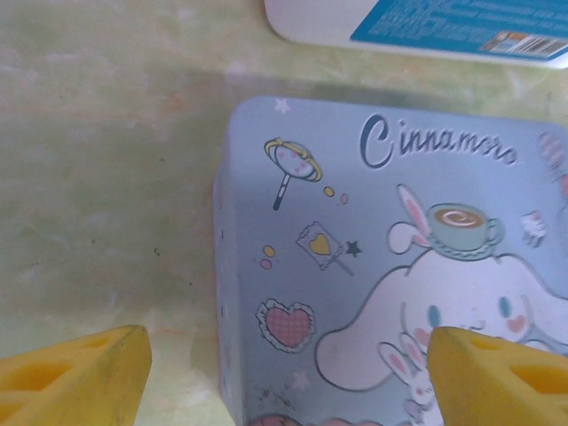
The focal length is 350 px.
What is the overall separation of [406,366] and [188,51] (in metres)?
0.194

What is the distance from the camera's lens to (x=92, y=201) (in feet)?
0.551

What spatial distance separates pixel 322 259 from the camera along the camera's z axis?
11.7cm

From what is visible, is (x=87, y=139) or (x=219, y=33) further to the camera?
(x=219, y=33)

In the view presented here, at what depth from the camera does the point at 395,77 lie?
0.803 feet

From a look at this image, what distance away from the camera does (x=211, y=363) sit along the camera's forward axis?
16.9 cm

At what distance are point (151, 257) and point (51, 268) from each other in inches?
1.69

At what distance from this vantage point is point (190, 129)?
0.626ft

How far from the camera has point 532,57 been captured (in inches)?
10.50

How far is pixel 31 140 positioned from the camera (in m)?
0.165

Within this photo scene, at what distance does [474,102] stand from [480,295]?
187 millimetres

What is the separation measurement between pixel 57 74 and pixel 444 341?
8.09 inches

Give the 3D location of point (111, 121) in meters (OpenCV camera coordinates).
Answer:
(-0.089, -0.047, 0.179)

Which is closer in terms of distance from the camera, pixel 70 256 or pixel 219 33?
pixel 70 256

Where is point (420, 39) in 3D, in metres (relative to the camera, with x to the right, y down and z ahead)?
(0.088, -0.113, 0.225)

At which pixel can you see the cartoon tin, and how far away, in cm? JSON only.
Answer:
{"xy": [373, 293], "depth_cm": 12.1}

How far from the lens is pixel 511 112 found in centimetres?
27.6

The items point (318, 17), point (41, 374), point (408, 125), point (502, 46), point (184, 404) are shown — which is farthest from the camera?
point (502, 46)
